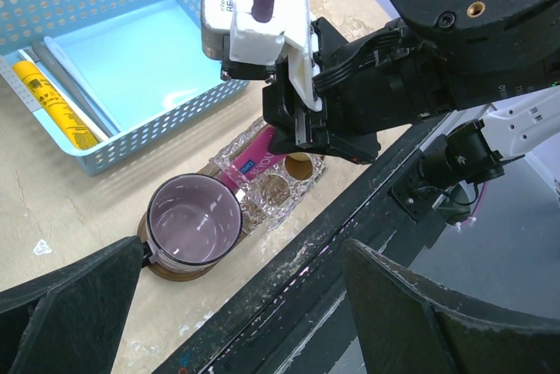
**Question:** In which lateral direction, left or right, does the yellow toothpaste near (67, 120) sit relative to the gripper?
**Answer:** Left.

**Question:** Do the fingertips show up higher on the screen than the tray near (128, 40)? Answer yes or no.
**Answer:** No.

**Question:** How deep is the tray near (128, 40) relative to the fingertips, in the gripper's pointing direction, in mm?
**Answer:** 397 mm.

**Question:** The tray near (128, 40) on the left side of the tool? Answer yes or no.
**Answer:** Yes.

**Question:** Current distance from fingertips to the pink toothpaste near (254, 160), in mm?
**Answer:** 189 mm.

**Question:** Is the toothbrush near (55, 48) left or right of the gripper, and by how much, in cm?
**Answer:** 25.2 cm left.

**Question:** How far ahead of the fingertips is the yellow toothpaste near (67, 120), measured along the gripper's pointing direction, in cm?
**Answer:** 23.5 cm.

